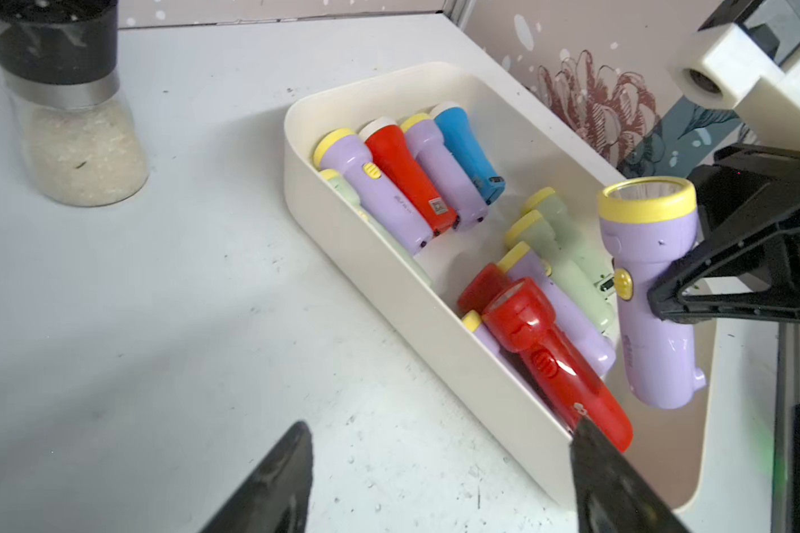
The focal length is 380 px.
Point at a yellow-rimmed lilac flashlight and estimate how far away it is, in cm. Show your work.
Pixel: (649, 264)
Endpoints: (643, 178), (671, 409)
Apparent size = sqrt((671 - 643)^2 + (409 - 178)^2) = 233 px
Physical size: about 12.3 cm
Distance from the camera = focal length * physical size / apparent size = 380 * 12.3 / 233 = 20.1 cm
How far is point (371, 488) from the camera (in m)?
0.229
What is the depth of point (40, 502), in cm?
17.6
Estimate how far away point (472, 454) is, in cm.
26.3
